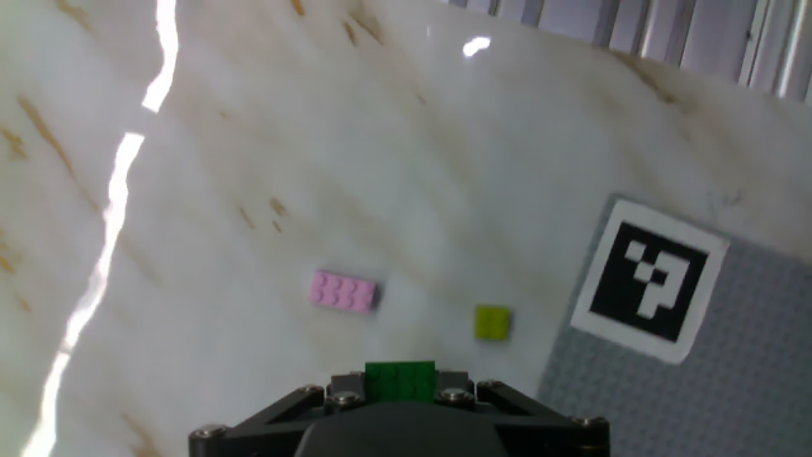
Suppose the green brick @ (x=491, y=317) is rotated so it points at the pink brick @ (x=343, y=292). Does it then point left or right in the camera's view?

left

When swapping the pink brick @ (x=343, y=292) and the green brick @ (x=491, y=317), which object travels toward the right of the frame: the pink brick @ (x=343, y=292) or the green brick @ (x=491, y=317)?

the pink brick

